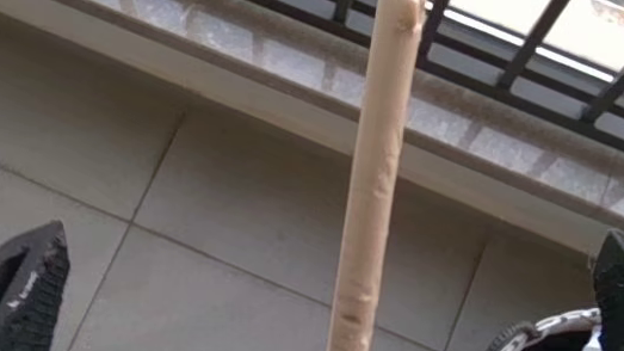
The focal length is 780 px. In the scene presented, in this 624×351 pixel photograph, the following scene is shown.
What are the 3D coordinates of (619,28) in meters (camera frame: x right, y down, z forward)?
(0.396, -0.187, 1.068)

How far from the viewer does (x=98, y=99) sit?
4.693 ft

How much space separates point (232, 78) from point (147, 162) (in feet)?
0.774

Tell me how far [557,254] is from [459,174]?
0.907 feet

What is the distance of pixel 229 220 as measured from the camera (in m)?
1.380

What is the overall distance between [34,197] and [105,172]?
0.135m

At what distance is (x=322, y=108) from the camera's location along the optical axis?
123.9 cm

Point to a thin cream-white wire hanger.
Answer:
[365, 235]

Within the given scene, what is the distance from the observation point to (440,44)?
3.861 ft

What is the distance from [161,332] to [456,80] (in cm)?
63.5

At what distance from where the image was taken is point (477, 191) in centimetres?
127.5

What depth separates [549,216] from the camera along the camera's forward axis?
50.05 inches

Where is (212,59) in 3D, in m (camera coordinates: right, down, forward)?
(-0.156, -0.176, 1.229)

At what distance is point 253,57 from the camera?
3.942 ft

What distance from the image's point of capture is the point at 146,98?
4.711ft
